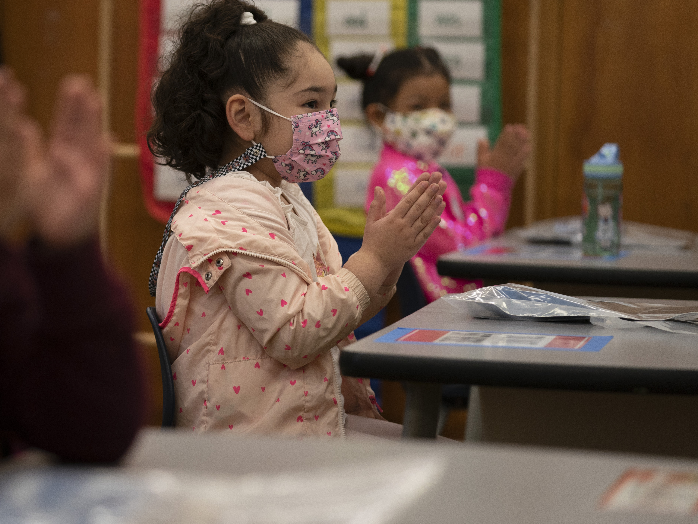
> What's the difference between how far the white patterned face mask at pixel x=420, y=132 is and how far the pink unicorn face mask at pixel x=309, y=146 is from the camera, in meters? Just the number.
0.73
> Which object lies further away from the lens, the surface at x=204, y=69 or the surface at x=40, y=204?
surface at x=204, y=69
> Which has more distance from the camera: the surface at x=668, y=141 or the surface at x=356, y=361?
surface at x=668, y=141
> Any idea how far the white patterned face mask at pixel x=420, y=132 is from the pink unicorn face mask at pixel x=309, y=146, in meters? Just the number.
0.77
